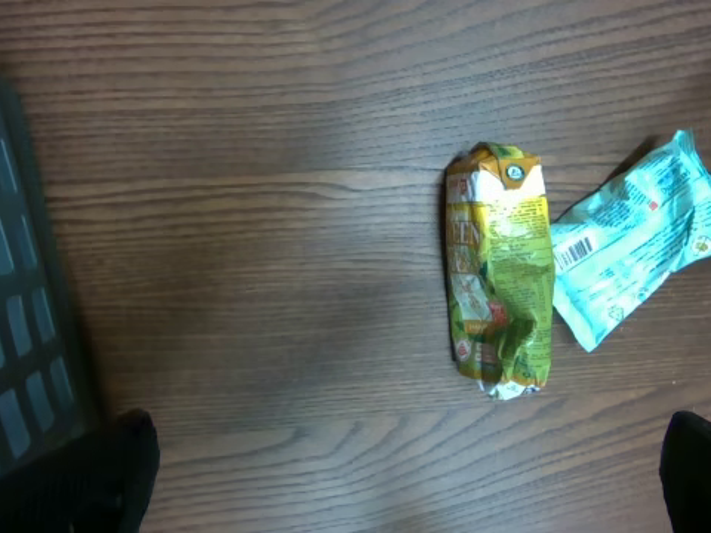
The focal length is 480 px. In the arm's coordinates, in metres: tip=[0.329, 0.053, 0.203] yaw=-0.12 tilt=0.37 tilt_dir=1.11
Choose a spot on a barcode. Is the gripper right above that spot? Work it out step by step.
Barcode: at (579, 250)
Going straight down, the gripper lands at: (358, 284)
Gap right in the image: about 0.134 m
Gap up in the image: about 0.023 m
Image right, in the arm's axes = (cos(yaw), sin(yaw)) = (cos(-0.12), sin(-0.12)) = (0.993, -0.120)
Image up, in the arm's axes = (-sin(yaw), cos(yaw)) = (0.120, 0.993)
Move = gap right * image right + gap up * image up = 0.134 * (0.993, -0.120) + 0.023 * (0.120, 0.993) = (0.136, 0.007) m
Goal = tip + move = (0.329, 0.053) + (0.136, 0.007) = (0.465, 0.060) m
Length of the move = sqrt(0.136^2 + 0.007^2) = 0.136 m
Lined up (within 0.02 m)? 0.136 >= 0.02, so no
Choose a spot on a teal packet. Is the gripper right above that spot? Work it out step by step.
Teal packet: at (652, 224)
Going straight down, the gripper lands at: (358, 284)
Gap right in the image: about 0.179 m
Gap up in the image: about 0.041 m
Image right, in the arm's axes = (cos(yaw), sin(yaw)) = (cos(-0.12), sin(-0.12)) = (0.993, -0.120)
Image up, in the arm's axes = (-sin(yaw), cos(yaw)) = (0.120, 0.993)
Move = gap right * image right + gap up * image up = 0.179 * (0.993, -0.120) + 0.041 * (0.120, 0.993) = (0.183, 0.019) m
Goal = tip + move = (0.329, 0.053) + (0.183, 0.019) = (0.512, 0.072) m
Length of the move = sqrt(0.183^2 + 0.019^2) = 0.184 m
Lined up (within 0.02 m)? 0.184 >= 0.02, so no
